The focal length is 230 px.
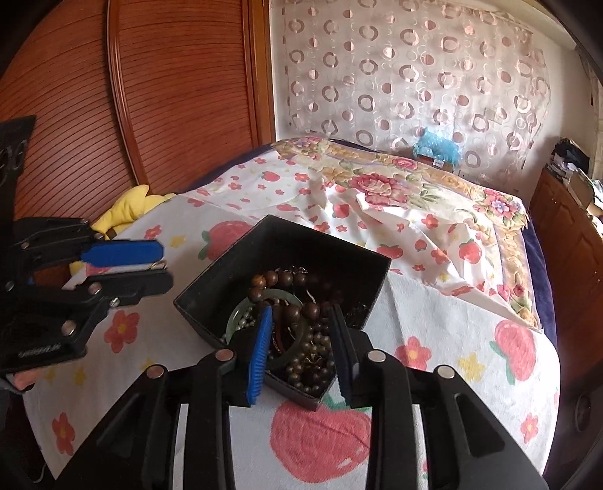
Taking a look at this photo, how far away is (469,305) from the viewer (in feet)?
0.665

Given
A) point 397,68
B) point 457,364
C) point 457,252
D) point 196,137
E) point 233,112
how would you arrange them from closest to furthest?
point 457,364
point 457,252
point 196,137
point 233,112
point 397,68

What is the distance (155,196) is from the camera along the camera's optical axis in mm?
573

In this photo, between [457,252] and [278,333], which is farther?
[457,252]

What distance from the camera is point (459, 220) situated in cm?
75.9

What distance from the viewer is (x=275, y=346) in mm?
176

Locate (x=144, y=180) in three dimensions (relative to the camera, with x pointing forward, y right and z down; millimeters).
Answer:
(702, -588, -280)

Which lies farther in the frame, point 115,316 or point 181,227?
point 181,227

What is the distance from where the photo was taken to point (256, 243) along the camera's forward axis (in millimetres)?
224

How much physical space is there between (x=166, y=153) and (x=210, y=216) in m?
0.667

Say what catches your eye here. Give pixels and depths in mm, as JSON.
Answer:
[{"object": "box", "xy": [233, 275], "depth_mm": 209}]

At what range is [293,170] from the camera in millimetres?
989

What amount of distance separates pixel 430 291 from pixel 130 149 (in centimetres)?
92.3

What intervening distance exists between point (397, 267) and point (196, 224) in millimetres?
490

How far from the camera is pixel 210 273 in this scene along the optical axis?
182 mm

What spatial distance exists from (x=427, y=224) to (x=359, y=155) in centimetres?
61.5

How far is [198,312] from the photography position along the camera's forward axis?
7.17 inches

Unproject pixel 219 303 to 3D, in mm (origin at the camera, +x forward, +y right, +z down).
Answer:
(204, -75, 46)
